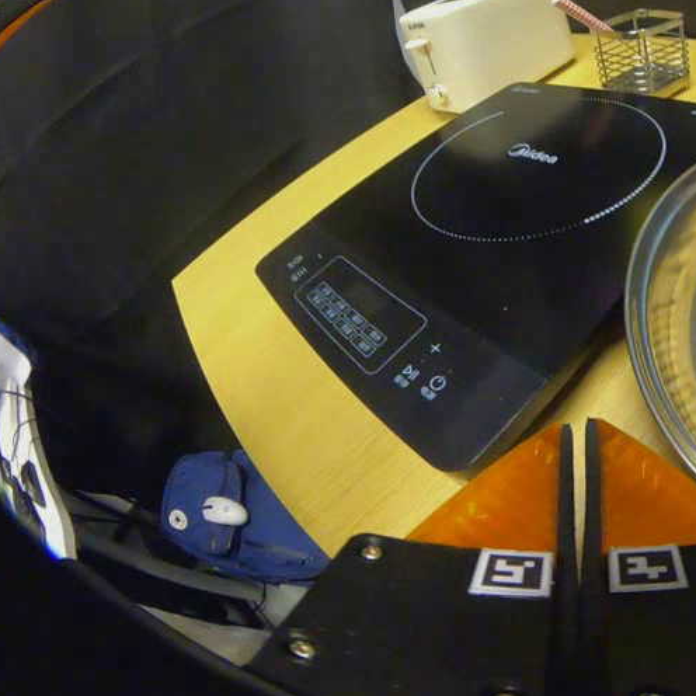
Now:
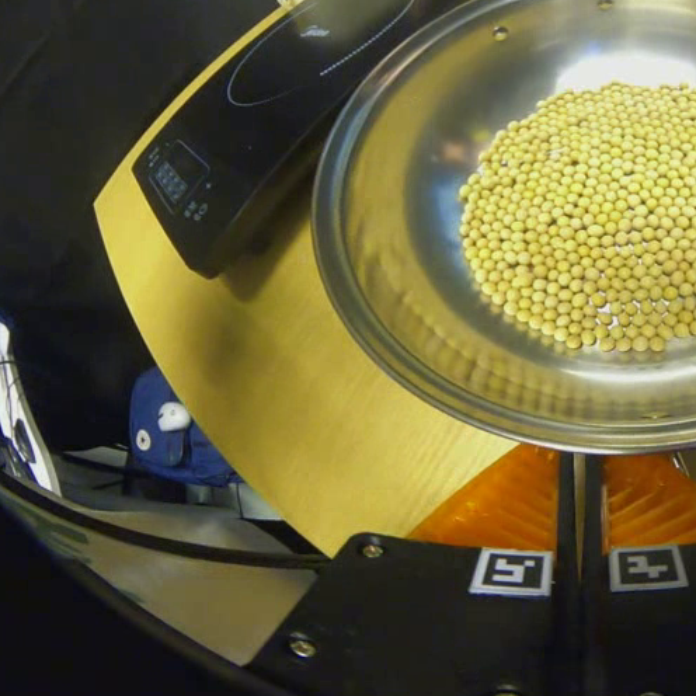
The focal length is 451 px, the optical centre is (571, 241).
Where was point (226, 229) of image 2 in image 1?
[496, 428]
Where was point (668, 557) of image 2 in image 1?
on the gripper
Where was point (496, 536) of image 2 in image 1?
on the gripper
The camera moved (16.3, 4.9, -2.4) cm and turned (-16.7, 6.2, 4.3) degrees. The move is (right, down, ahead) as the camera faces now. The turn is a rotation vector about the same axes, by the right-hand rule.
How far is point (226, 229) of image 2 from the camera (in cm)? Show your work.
Same point in image 1: (496, 428)
Lens distortion: too large to triangulate
Estimated depth ≈ 21.8 cm
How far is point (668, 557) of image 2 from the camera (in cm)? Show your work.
Same point in image 1: it moves with the camera, so can't triangulate
Estimated depth ≈ 6.1 cm
